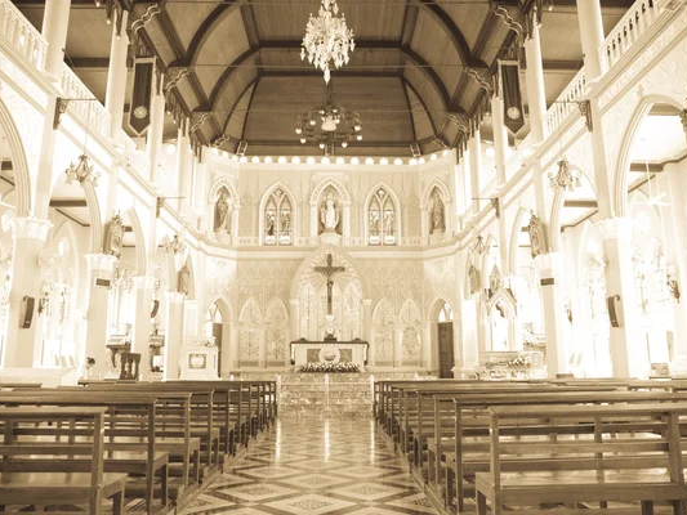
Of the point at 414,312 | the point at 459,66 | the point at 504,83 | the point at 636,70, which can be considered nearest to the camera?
the point at 636,70

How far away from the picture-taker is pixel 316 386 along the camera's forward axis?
16.3 meters

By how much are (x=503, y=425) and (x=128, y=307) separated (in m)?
22.4

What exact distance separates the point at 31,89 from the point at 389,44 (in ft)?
52.0

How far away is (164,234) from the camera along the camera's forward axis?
65.7ft

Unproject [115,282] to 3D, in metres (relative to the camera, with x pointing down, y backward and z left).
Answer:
(1.02, -23.25, 9.23)

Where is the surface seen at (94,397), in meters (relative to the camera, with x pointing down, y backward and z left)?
(1.07, -4.38, 1.90)

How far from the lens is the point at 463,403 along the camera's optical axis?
4.13m

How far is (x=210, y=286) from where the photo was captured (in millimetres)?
25211

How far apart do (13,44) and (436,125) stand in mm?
19227

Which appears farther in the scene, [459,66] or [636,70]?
[459,66]

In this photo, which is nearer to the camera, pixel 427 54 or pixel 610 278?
pixel 610 278

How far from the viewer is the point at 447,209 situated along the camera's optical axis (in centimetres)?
2600

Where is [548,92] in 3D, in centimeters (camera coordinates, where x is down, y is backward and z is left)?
(-623, -2182, -771)

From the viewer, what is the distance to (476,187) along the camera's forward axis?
22268 millimetres

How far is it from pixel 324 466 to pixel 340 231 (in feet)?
65.4

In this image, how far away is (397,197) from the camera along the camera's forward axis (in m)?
27.2

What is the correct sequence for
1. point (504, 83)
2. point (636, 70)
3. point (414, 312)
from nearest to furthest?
point (636, 70), point (504, 83), point (414, 312)

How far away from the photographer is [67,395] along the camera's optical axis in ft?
14.4

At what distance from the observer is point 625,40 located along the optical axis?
1117 cm

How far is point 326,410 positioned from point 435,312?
11784 mm

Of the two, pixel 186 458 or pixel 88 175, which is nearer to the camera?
pixel 186 458

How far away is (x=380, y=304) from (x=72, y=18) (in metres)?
16.1
